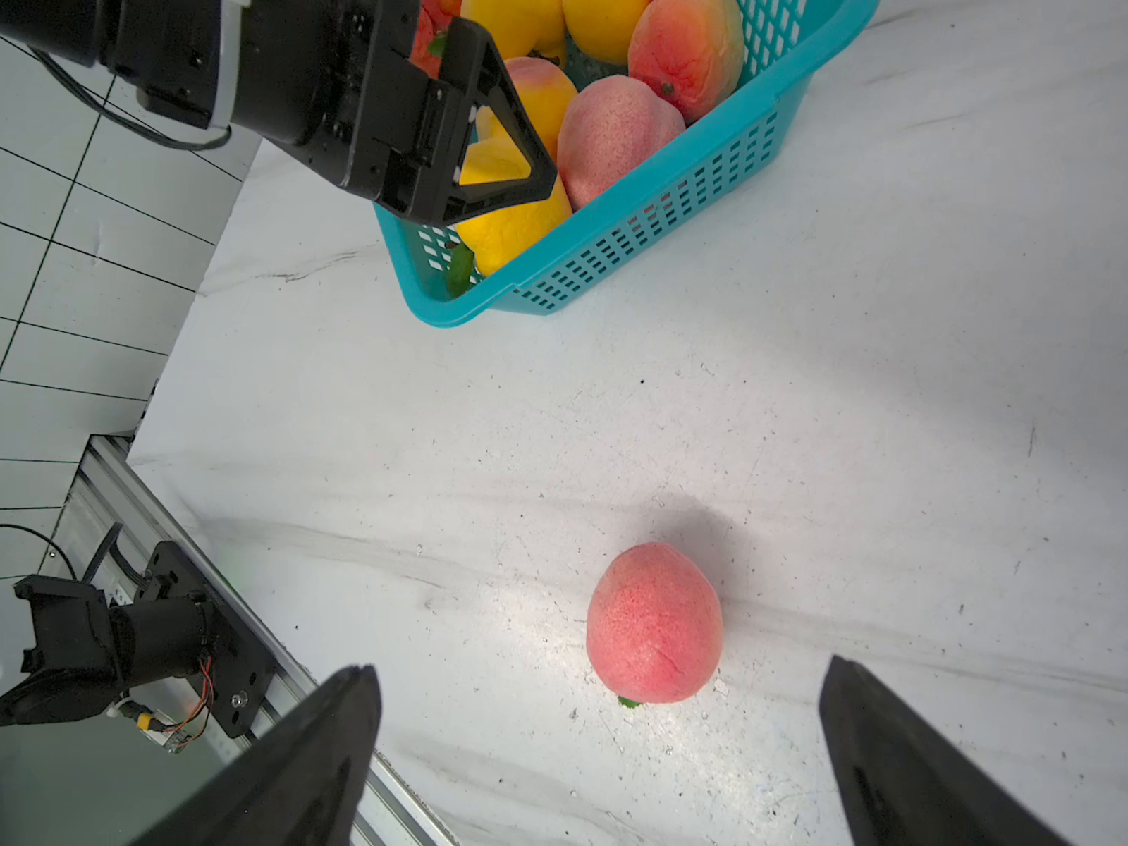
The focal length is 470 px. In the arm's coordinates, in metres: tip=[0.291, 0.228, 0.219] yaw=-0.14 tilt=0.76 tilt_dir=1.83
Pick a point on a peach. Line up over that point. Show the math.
Peach: at (653, 621)
Spot straight below the gripper: (705, 601)
Gap right in the picture ≈ -0.023 m
Gap up in the picture ≈ -0.008 m
Picture right, in the arm's axes = (cos(yaw), sin(yaw)) = (cos(-0.14), sin(-0.14)) = (0.990, -0.140)
Picture up, in the arm's axes = (-sin(yaw), cos(yaw)) = (0.140, 0.990)
Move = gap right * picture right + gap up * picture up = -0.023 * (0.990, -0.140) + (-0.008) * (0.140, 0.990) = (-0.024, -0.005) m
New position = tip + move = (0.291, 0.228) + (-0.024, -0.005) = (0.267, 0.223) m
Distance to move = sqrt((-0.024)^2 + (-0.005)^2) = 0.025 m
Lined up already (within 0.02 m)? 0.025 >= 0.02, so no
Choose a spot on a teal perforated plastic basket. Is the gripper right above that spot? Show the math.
Teal perforated plastic basket: at (672, 171)
Spot straight below the gripper: (705, 601)
Gap right in the picture ≈ 0.002 m
Gap up in the picture ≈ 0.180 m
Picture right, in the arm's axes = (cos(yaw), sin(yaw)) = (cos(-0.14), sin(-0.14)) = (0.990, -0.140)
Picture up, in the arm's axes = (-sin(yaw), cos(yaw)) = (0.140, 0.990)
Move = gap right * picture right + gap up * picture up = 0.002 * (0.990, -0.140) + 0.180 * (0.140, 0.990) = (0.027, 0.178) m
New position = tip + move = (0.291, 0.228) + (0.027, 0.178) = (0.318, 0.406) m
Distance to move = sqrt(0.027^2 + 0.178^2) = 0.180 m
Lined up (within 0.02 m)? 0.180 >= 0.02, so no
